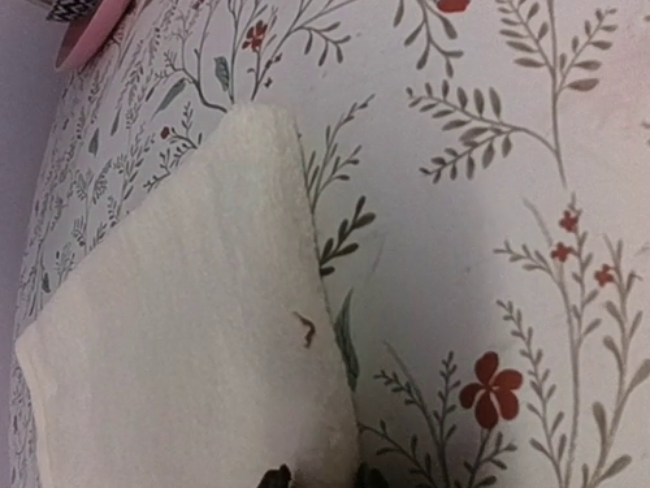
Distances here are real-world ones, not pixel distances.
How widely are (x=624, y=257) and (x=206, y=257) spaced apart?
0.12 metres

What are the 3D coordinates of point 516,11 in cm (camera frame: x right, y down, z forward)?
(4.9, -6.0, 9.7)

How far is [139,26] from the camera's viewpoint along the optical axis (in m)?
0.30

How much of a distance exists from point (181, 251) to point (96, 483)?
0.13 metres

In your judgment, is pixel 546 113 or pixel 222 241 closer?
pixel 546 113

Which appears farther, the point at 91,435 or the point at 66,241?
the point at 66,241

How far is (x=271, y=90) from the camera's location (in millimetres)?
155

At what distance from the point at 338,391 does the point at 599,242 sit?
0.07 m

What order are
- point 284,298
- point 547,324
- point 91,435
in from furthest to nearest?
1. point 91,435
2. point 284,298
3. point 547,324

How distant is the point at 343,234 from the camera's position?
11.7 cm

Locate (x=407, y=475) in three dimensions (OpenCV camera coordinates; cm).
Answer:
(1.8, 5.1, 8.8)

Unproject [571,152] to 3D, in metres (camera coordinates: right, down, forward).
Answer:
(0.051, -0.019, 0.082)

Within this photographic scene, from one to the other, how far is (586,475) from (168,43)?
0.932 feet

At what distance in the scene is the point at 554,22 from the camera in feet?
0.29

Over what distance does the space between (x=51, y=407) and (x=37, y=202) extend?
269 mm

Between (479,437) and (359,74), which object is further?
(359,74)

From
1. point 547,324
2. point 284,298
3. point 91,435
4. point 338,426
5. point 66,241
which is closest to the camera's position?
point 547,324

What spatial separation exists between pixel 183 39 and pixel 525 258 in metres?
0.22

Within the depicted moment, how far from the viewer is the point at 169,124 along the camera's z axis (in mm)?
207

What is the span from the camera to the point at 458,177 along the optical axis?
0.322ft

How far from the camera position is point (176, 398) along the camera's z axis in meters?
0.14

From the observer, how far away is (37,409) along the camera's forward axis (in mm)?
229

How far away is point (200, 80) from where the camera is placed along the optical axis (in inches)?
7.75
